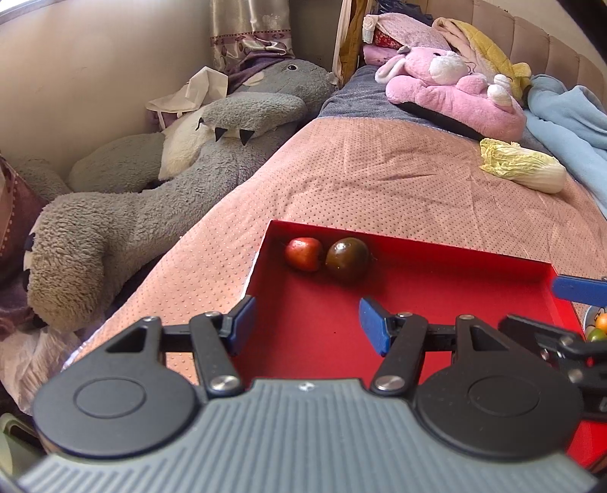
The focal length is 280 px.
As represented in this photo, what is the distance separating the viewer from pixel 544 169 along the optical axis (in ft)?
1.280

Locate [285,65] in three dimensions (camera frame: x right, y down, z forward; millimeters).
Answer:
(-106, -777, 1138)

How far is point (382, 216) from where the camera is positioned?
31.6cm

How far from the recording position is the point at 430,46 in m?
0.931

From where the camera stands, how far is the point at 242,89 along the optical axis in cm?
110.0

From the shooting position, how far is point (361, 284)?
0.791ft

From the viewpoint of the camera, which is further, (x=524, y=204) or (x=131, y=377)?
(x=524, y=204)

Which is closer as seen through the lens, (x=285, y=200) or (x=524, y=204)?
(x=285, y=200)

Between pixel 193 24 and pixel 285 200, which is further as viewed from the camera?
pixel 193 24

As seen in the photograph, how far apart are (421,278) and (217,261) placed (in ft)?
0.643

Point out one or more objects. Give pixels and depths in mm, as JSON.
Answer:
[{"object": "small red apple", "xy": [303, 253], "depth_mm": 231}, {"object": "dark brown-green round fruit", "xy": [348, 258], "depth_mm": 225}, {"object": "red tray", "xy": [436, 262], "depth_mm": 256}, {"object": "large grey plush", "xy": [151, 197], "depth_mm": 644}]

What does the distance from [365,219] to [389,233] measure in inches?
1.23

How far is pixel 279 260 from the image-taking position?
0.249 m

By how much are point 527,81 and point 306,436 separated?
1.507 m

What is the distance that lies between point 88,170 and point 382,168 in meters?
0.811

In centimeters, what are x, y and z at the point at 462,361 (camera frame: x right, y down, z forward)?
(4.2, 3.5, 6.2)

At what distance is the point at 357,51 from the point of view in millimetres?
1079

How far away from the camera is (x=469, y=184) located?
39.2 centimetres
